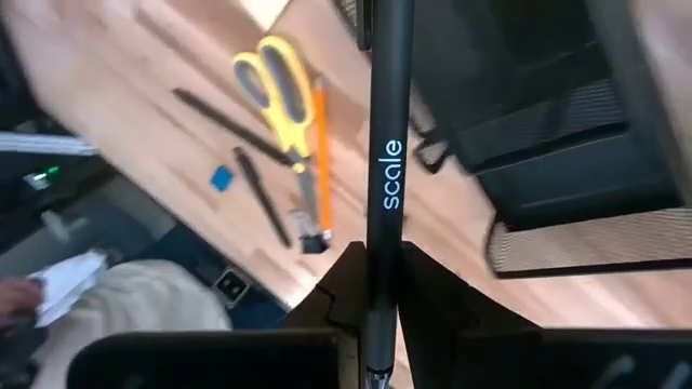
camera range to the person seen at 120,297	72.6 cm
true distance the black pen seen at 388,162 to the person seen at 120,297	83.8 cm
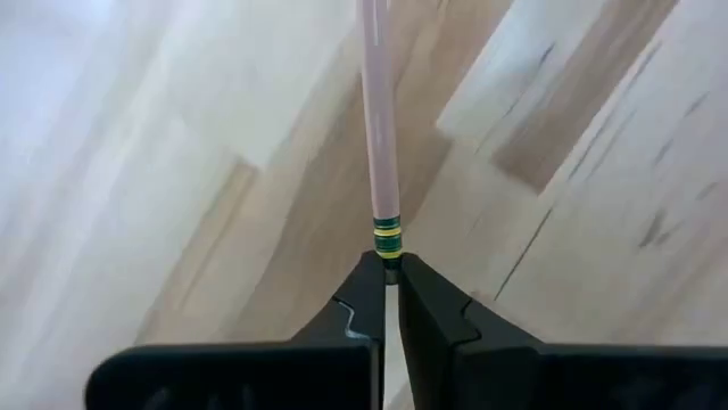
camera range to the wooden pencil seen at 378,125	12.4 cm
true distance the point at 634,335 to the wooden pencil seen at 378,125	11.2 cm
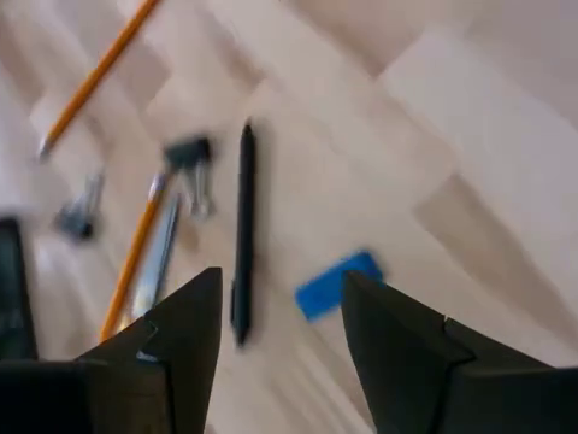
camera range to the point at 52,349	30.6 cm
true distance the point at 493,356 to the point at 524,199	16.1 cm
